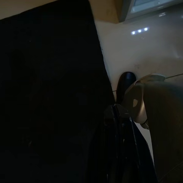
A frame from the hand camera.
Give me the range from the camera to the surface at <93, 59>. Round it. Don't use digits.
fifty-nine centimetres

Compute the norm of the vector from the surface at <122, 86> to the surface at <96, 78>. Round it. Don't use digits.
ten centimetres

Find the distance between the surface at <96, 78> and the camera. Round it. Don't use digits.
fifty-nine centimetres

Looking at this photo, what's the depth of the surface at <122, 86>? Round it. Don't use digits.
fifty-seven centimetres

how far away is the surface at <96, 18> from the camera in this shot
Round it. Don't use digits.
fifty-seven centimetres

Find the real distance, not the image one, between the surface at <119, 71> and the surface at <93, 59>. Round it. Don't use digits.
eleven centimetres

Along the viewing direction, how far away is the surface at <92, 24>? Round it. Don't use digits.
fifty-eight centimetres

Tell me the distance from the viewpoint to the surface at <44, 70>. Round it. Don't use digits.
sixty centimetres

